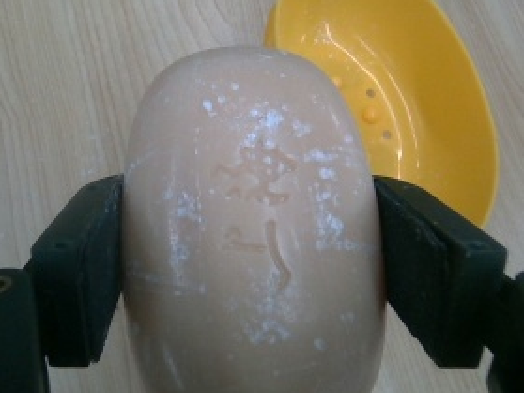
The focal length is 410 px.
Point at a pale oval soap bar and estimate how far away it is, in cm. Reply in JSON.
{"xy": [252, 254], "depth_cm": 6.9}
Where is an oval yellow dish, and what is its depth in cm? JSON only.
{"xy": [355, 19], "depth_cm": 18.6}
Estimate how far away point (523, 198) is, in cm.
20.4
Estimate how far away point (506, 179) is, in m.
0.206
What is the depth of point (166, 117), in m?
0.080
